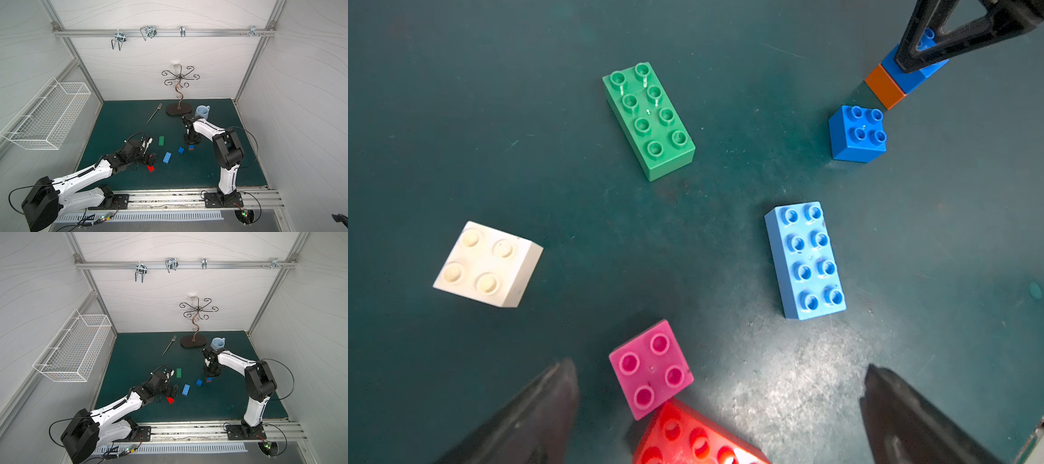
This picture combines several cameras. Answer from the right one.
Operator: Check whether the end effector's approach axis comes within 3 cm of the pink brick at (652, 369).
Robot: Nope.
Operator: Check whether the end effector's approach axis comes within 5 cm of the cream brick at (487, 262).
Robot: Nope.
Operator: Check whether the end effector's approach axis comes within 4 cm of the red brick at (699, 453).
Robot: Nope.
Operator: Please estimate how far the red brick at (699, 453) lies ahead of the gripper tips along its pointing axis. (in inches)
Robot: 0.7 in.
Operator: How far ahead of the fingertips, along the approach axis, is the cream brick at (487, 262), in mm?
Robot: 58 mm.
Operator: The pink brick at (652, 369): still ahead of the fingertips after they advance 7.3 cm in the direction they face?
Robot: Nope.
